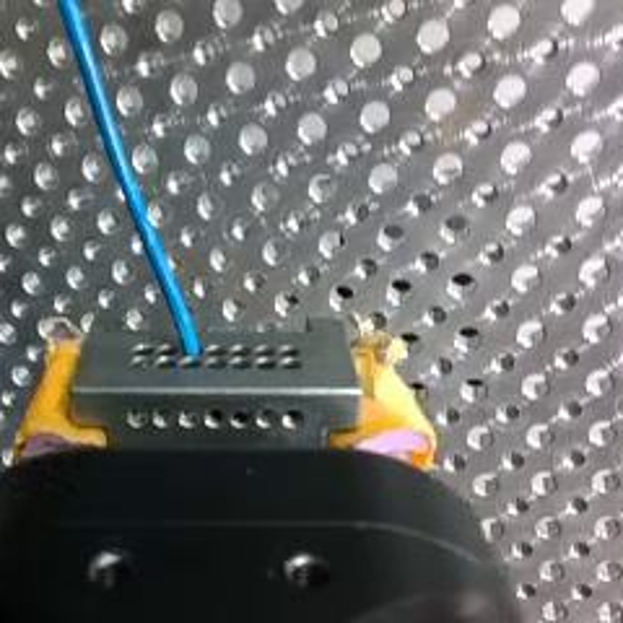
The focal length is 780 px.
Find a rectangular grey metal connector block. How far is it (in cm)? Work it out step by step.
Position in the image: (266, 393)
Opposite edges: (73, 388), (356, 382)
Size in pixels = √((356 − 73)² + (388 − 382)²) = 283 px
Real size ≈ 4.1 cm
Distance = focal length × real size / size in pixels = 780 × 4.1 / 283 = 11.3 cm
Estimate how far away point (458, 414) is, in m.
0.28
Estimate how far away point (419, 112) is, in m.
0.24
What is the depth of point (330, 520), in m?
0.08
